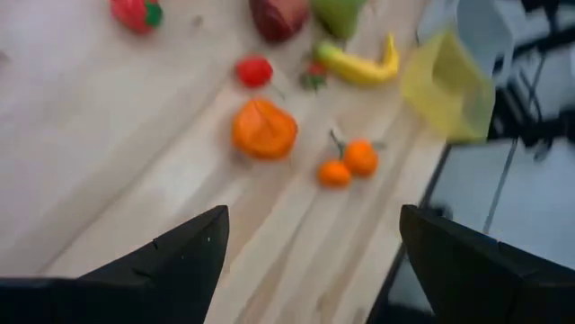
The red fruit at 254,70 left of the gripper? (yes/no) Yes.
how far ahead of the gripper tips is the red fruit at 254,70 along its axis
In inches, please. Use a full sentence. The approach-axis offset between the TCP and the red fruit at 254,70 is 10.1 inches.
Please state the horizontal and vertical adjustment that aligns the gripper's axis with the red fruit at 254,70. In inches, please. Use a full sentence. To center the red fruit at 254,70 on the tool axis, the gripper moves 2.0 inches left and 1.7 inches up.
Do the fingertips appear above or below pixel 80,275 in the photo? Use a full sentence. In the photo, the fingertips are above pixel 80,275.
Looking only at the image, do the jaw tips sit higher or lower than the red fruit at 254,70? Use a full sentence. In the image, the jaw tips appear lower than the red fruit at 254,70.
